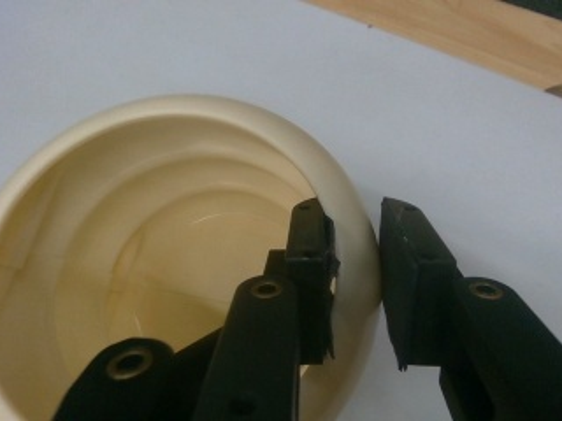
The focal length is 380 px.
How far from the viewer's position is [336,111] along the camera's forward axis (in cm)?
23.5

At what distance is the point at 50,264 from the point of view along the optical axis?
0.351ft

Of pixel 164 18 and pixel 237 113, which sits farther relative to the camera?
pixel 164 18

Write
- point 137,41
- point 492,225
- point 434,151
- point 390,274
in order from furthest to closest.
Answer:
1. point 137,41
2. point 434,151
3. point 492,225
4. point 390,274

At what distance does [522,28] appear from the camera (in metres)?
0.28

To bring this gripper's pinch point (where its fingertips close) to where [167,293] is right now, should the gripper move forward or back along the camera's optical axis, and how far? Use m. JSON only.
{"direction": "forward", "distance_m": 0.042}

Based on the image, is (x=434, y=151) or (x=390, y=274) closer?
(x=390, y=274)

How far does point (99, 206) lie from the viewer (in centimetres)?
11.4

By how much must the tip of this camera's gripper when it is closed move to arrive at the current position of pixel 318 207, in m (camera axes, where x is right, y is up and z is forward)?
(-0.010, 0.007, -0.022)

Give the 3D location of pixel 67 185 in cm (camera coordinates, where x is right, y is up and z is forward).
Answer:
(-5.5, 0.7, 10.4)

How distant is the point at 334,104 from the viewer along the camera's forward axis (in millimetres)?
238

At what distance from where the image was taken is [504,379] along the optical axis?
0.05 m

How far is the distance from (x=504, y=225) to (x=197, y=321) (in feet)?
0.54

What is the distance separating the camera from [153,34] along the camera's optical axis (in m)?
0.27

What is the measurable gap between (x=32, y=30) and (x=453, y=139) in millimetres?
295

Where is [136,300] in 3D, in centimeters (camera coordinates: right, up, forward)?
(-5.4, -3.4, 14.8)

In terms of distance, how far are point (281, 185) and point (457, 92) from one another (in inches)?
6.79

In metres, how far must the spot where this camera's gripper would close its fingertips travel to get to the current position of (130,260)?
0.08

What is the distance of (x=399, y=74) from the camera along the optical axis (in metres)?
0.24

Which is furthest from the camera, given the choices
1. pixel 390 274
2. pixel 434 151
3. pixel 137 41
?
pixel 137 41

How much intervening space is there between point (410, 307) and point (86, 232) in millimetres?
93

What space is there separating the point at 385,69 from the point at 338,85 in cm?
3.4

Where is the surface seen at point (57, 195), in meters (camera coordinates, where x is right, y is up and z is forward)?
(-0.057, 0.004, 0.103)

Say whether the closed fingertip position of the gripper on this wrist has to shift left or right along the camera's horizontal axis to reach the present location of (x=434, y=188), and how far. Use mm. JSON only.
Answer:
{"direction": "right", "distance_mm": 68}

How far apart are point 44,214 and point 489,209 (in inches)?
7.93

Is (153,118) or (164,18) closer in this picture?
(153,118)

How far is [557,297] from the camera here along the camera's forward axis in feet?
0.59
